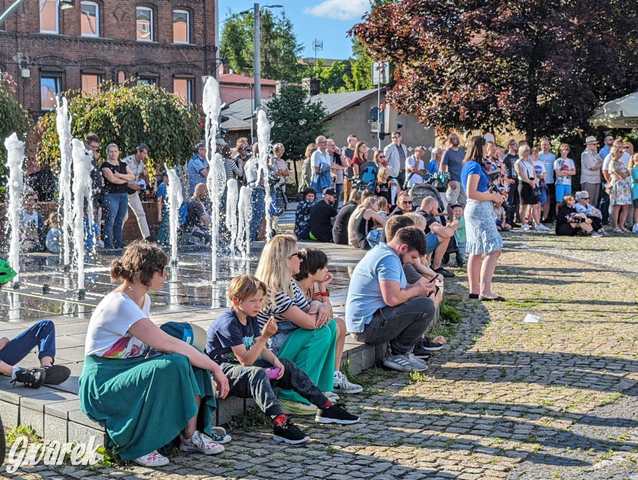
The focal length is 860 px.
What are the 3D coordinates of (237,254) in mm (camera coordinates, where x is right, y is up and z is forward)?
(-1368, -241, 14391)

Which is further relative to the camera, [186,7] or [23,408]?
[186,7]

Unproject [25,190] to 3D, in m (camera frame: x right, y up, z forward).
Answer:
(-5.22, 0.89, 15.19)

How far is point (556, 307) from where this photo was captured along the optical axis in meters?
10.0

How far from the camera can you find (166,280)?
11.0m

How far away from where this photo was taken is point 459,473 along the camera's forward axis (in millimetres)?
4695

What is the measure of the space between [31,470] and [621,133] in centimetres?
2376

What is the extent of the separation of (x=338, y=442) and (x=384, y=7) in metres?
24.2

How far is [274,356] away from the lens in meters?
5.77

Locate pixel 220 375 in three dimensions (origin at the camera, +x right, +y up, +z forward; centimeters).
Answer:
(-59, -81, 509)

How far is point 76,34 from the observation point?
41188mm

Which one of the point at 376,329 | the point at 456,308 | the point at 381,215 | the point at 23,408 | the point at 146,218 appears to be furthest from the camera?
the point at 146,218

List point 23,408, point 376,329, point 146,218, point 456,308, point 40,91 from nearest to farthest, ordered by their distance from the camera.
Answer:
point 23,408, point 376,329, point 456,308, point 146,218, point 40,91

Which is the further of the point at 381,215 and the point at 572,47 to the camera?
the point at 572,47

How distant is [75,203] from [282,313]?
860 centimetres

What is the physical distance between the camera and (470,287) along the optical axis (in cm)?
1066

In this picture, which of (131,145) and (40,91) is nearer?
(131,145)

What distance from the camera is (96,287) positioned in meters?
10.4

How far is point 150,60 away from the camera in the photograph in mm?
43562

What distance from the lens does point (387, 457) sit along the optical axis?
196 inches

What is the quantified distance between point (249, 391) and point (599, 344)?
3997 millimetres

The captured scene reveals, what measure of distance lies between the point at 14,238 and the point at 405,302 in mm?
8319

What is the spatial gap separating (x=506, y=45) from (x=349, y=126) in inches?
1139
